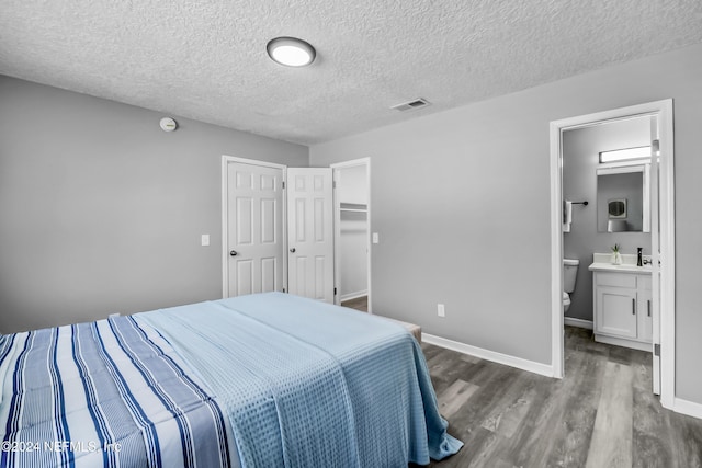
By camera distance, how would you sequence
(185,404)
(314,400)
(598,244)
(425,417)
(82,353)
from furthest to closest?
(598,244), (425,417), (82,353), (314,400), (185,404)

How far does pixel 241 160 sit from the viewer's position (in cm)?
369

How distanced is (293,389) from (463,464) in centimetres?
112

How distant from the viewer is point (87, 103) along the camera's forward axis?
2.67 m

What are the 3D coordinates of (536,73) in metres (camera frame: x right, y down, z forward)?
(1.40, -1.20, 2.35)

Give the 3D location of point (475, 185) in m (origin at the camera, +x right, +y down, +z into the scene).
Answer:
(1.18, -0.46, 2.96)

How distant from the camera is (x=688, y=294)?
2021 mm

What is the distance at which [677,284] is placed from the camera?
205 centimetres

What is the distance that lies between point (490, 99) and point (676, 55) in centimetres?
117

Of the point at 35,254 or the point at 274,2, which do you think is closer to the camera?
the point at 274,2

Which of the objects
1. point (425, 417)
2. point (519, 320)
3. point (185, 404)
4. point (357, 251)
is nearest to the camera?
point (185, 404)

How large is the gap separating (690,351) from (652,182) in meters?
1.14

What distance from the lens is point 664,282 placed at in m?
2.09

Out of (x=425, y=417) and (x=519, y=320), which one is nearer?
(x=425, y=417)

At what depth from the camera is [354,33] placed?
6.07 feet

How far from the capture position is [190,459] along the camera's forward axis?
88 centimetres

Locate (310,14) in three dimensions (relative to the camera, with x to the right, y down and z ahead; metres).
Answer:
(-0.22, -1.18, 1.68)

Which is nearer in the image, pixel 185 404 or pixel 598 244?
pixel 185 404

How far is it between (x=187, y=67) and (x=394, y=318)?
3.05m

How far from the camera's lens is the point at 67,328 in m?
1.72

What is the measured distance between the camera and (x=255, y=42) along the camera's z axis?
1.93 m

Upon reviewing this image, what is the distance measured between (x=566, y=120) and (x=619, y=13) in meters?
0.84

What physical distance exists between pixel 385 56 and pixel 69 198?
2.77 metres
